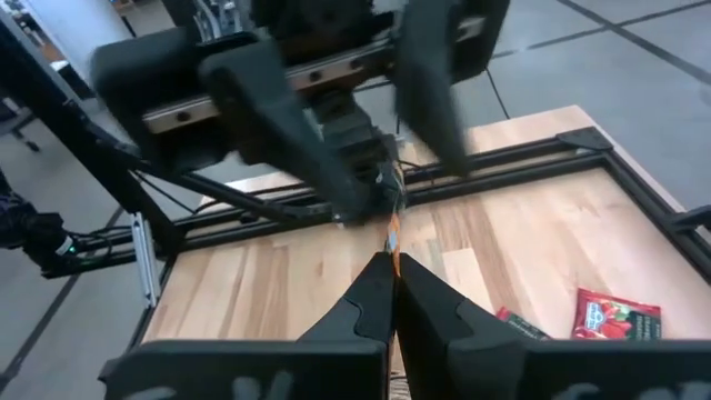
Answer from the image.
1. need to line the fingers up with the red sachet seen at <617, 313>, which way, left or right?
Right, judging by the image.
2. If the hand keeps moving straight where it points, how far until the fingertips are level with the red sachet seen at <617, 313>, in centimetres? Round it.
Something like 23 cm.
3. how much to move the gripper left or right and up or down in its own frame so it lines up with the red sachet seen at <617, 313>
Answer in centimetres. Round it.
It's 27 cm right and 19 cm down in the gripper's frame.
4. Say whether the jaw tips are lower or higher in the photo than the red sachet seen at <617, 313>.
The jaw tips are higher in the photo.
